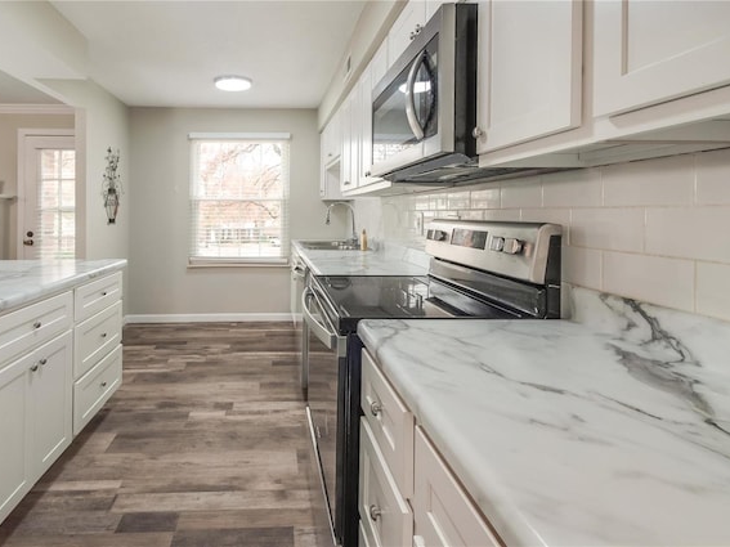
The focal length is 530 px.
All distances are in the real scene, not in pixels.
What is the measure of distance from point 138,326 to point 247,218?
1.64m

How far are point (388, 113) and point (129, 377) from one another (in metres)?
2.78

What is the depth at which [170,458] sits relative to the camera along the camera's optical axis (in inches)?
96.9

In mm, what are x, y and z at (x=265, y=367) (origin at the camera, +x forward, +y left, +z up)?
(4055, 771, -729)

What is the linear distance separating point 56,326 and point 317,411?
3.80 ft

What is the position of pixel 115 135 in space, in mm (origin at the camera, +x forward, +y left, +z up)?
(5086, 2449, 1349)

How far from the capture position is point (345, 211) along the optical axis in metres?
5.84

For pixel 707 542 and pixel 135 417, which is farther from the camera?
pixel 135 417

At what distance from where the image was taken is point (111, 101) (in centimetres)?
498

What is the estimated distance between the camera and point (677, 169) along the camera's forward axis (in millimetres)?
1074

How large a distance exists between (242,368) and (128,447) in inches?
57.7

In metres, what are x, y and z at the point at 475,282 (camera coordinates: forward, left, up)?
(1.78, -0.37, -0.03)

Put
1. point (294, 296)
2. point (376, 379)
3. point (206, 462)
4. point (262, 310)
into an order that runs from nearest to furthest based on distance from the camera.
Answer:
1. point (376, 379)
2. point (206, 462)
3. point (294, 296)
4. point (262, 310)

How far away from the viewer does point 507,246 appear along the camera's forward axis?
1542mm

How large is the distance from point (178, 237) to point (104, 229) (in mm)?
923

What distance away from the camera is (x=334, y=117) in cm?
448

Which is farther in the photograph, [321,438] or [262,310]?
[262,310]

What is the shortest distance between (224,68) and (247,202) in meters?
1.79

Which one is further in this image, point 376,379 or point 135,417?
point 135,417

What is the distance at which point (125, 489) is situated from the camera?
217 centimetres

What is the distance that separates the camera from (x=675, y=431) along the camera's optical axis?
2.25ft

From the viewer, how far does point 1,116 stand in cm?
538

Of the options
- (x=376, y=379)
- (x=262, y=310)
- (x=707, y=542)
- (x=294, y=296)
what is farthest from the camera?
(x=262, y=310)
